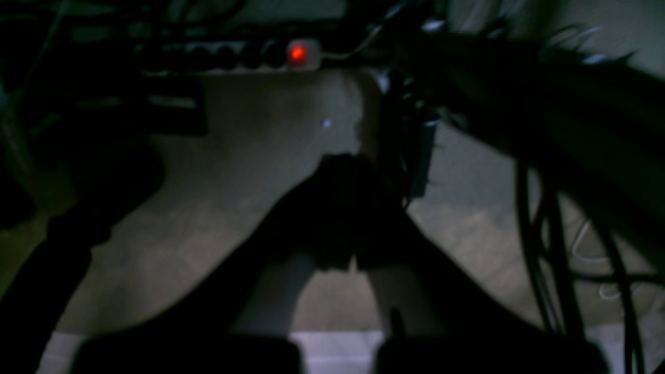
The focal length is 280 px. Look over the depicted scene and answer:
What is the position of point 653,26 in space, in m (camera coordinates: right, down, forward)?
(0.490, -0.254, 0.424)

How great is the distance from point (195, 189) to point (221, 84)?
0.781 ft

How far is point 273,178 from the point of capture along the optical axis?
59.9 centimetres

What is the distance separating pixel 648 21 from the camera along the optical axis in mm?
421

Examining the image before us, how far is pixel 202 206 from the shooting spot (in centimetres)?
63.2

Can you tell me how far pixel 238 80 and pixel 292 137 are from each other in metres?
0.14

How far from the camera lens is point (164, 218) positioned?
2.115ft

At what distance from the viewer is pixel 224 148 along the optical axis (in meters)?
0.56

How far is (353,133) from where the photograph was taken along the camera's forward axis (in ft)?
1.78

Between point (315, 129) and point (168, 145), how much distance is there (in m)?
0.29

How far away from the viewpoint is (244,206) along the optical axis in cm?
63.4

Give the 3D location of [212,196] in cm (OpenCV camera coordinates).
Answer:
(-27.5, 1.4, 61.9)

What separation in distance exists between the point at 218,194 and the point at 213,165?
7.0 centimetres

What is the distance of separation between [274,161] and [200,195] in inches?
7.44

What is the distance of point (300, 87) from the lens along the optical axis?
506 mm

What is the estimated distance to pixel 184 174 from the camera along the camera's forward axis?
592 millimetres

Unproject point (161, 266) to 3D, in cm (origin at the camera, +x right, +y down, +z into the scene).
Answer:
(-45.0, 19.5, 71.6)
